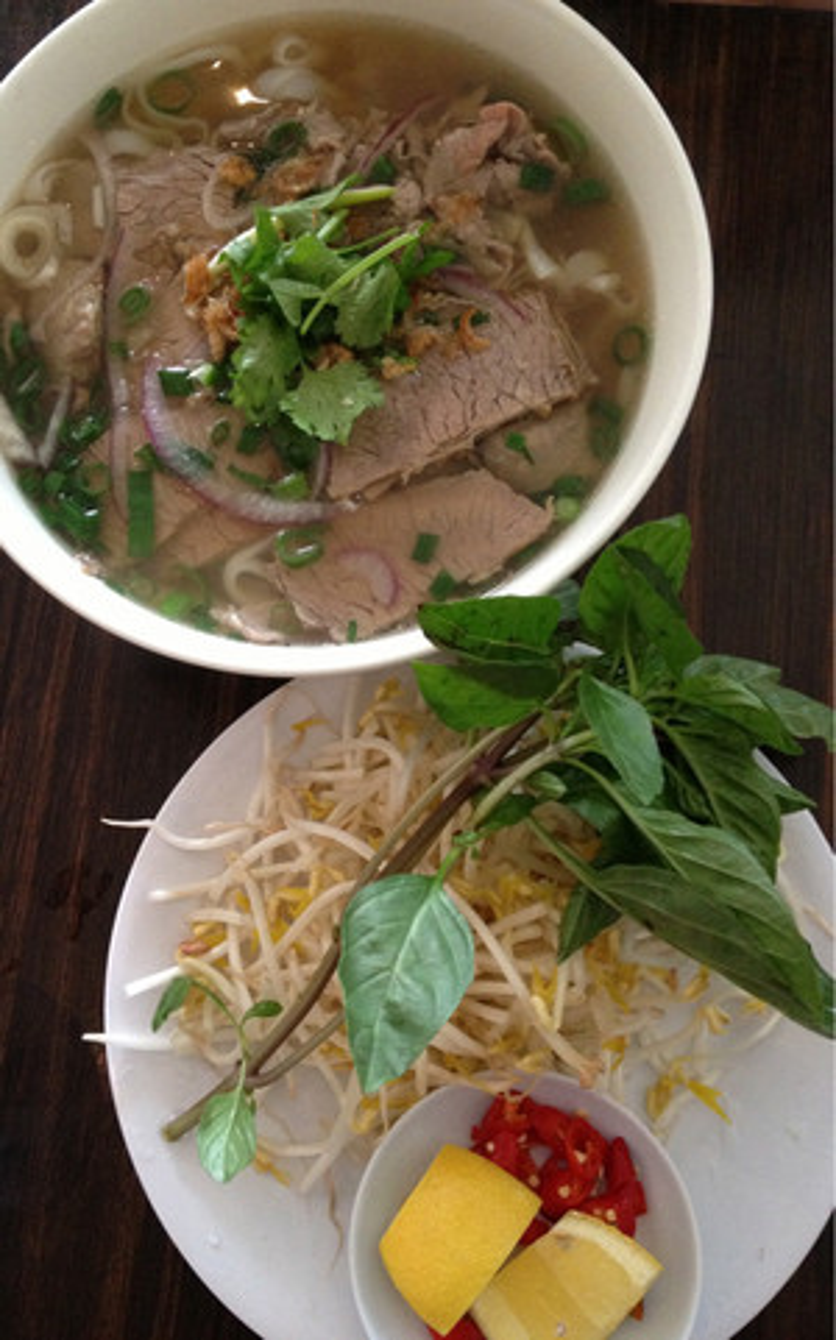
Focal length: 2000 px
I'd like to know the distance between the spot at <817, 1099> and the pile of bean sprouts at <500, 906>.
Approximately 110 mm.
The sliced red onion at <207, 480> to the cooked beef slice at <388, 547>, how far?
Best guess: 56 mm.
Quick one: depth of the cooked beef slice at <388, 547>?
I'd say 578 mm.
